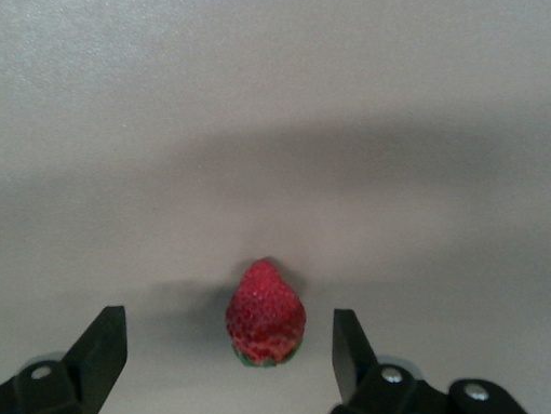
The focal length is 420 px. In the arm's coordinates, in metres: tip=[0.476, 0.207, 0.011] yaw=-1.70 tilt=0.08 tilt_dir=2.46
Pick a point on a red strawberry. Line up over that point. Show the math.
Red strawberry: at (265, 312)
Spot straight below the gripper: (232, 323)
Gap right in the picture ≈ 0.013 m
Gap up in the picture ≈ 0.008 m
Picture right, in the arm's axes = (cos(yaw), sin(yaw)) = (cos(-1.70), sin(-1.70)) = (-0.129, -0.992)
Picture up, in the arm's axes = (-sin(yaw), cos(yaw)) = (0.992, -0.129)
Move = gap right · picture right + gap up · picture up = 0.013 · (-0.129, -0.992) + 0.008 · (0.992, -0.129) = (0.006, -0.014) m
New position = tip + move = (0.476, 0.207) + (0.006, -0.014) = (0.482, 0.193) m
Distance to move = √(0.006² + (-0.014)²) = 0.015 m
Lined up before the move (within 0.02 m)? 0.015 < 0.02, so yes
